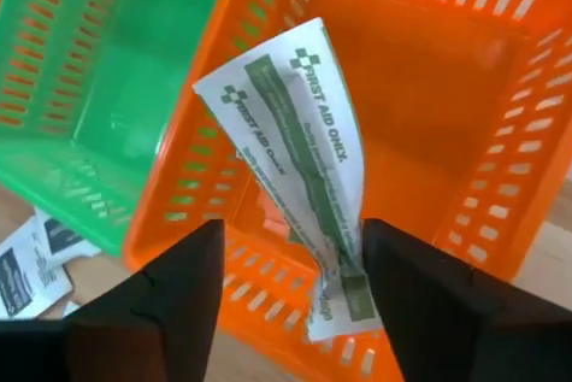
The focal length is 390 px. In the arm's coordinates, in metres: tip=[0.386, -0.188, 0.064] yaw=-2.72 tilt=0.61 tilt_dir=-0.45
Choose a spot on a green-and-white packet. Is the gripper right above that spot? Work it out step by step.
Green-and-white packet: at (298, 130)
Where the gripper would land: (299, 234)
Error right in the image ≈ 0.005 m
Error up in the image ≈ 0.026 m
Image right, in the arm's axes = (cos(yaw), sin(yaw)) = (cos(-2.72), sin(-2.72)) = (-0.912, -0.409)
Image up, in the arm's axes = (-sin(yaw), cos(yaw)) = (0.409, -0.912)
Move = error right × image right + error up × image up = 0.005 × (-0.912, -0.409) + 0.026 × (0.409, -0.912) = (0.006, -0.026) m
Target = tip + move = (0.386, -0.188) + (0.006, -0.026) = (0.392, -0.214) m
Length of the move = √(0.006² + (-0.026)²) = 0.027 m
Lined up (within 0.02 m)? 0.027 ≥ 0.02, so no
